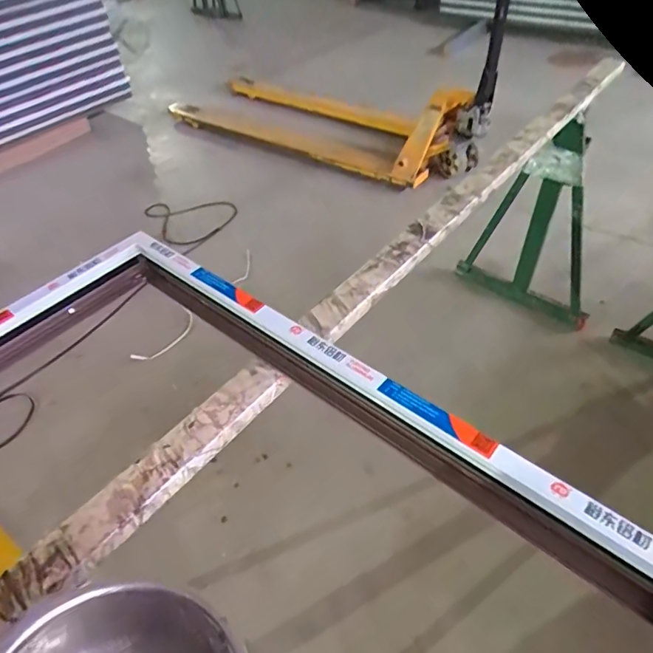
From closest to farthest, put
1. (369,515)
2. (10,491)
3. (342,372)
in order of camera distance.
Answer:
(342,372)
(369,515)
(10,491)

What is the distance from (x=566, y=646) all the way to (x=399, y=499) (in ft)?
1.642

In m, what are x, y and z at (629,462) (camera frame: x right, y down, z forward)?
(0.892, 0.401, 1.428)

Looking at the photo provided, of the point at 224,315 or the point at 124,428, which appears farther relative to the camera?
the point at 124,428

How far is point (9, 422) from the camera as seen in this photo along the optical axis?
1616 mm

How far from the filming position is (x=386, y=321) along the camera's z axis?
201.6 centimetres

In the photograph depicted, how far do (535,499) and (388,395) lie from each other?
200 millimetres

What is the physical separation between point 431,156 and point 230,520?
2.090 m

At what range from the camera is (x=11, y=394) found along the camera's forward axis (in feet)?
5.539

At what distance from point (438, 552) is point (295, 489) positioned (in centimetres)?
43.5

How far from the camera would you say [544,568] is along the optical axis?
1.206 m

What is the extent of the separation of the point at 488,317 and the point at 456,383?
331mm

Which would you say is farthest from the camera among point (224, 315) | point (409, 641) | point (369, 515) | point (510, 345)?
point (510, 345)

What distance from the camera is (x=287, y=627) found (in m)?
1.188

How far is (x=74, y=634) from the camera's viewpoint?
39.8cm

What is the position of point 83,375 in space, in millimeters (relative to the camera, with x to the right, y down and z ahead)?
(-873, 176, 1742)

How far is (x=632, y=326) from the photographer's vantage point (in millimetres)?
1703

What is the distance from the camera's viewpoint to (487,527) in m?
1.298

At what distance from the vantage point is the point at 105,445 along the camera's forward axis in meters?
1.721

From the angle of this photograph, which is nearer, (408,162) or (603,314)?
(603,314)

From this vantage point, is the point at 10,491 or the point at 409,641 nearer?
the point at 409,641

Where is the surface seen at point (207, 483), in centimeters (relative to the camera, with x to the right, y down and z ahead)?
(-35.6, 46.8, 144.7)

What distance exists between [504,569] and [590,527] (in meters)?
0.867
